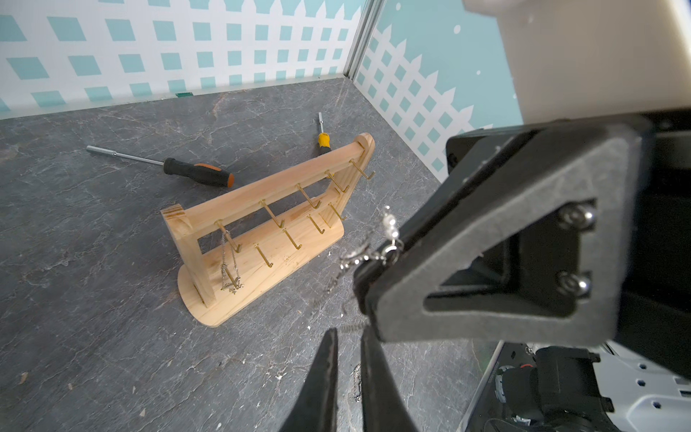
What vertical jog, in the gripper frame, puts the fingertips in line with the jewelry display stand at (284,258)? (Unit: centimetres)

14.2 centimeters down

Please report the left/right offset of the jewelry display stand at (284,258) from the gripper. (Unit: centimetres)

9.8 centimeters to the left

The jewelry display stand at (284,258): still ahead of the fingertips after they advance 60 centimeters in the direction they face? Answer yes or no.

No

